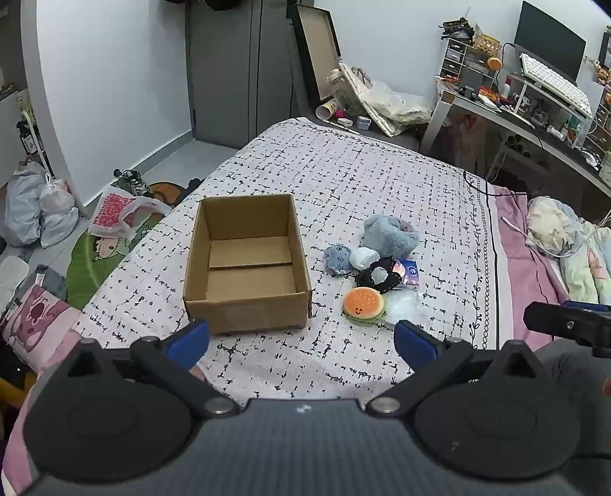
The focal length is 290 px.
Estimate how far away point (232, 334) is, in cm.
38.2
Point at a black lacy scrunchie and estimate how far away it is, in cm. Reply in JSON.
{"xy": [379, 277], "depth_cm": 40.8}
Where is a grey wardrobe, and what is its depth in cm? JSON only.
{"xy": [237, 68], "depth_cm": 127.2}
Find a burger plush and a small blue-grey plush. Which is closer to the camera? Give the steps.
Burger plush: at (364, 304), depth ~ 38.6 cm
Small blue-grey plush: at (337, 258), depth ~ 46.2 cm
Depths: 38.6 < 46.2
Answer: burger plush
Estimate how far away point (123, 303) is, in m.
0.377
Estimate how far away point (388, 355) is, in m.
0.363
